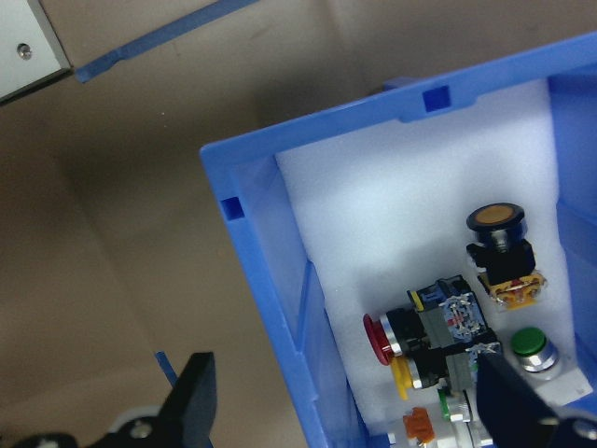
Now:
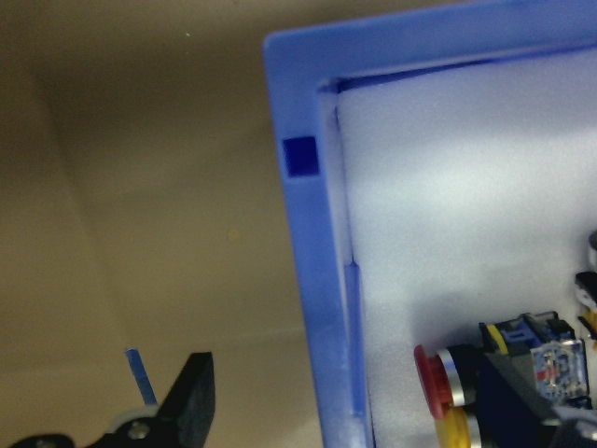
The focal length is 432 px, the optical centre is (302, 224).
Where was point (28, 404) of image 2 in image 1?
[84, 408]
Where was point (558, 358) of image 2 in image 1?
[459, 308]
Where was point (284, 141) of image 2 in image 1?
[221, 201]
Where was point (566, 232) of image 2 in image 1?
[455, 216]
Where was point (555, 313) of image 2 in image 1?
[460, 276]
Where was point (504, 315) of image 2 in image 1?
[425, 282]
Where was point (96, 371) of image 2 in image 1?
[133, 373]
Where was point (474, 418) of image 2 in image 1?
[413, 361]
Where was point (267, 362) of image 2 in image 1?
[262, 346]
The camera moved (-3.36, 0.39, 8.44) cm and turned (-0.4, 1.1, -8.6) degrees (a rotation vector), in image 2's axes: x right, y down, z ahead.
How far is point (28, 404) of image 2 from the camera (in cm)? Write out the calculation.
Same point in image 1: (84, 408)
Lens distortion: small
Corrected for the turn = (84, 408) rotated by (0.4, -1.1, 8.6) degrees = (49, 371)
Shift in y = 371 − 404 = -33 px
Pixels from centre = 371 − 224 = 147 px
Depth = (focal length × move down − pixels from centre × move ahead) / shift = (432 × 0.39 − 147 × 8.44) / (-33) = (168.48 − 1240.68) / (-33) = -1072.2 / (-33) = 32.5 cm
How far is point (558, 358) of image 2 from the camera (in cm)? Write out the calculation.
Same point in image 1: (459, 308)
Lens distortion: small
Corrected for the turn = (459, 308) rotated by (0.4, -1.1, 8.6) degrees = (436, 326)
Shift in x = 436 − 558 = -122 px
Pixels from centre = 436 − 302 = 134 px
Depth = (focal length × move right − pixels from centre × move ahead) / shift = (432 × (-3.36) − 134 × 8.44) / (-122) = (-1451.52 − 1130.96) / (-122) = -2582.48 / (-122) = 21.2 cm
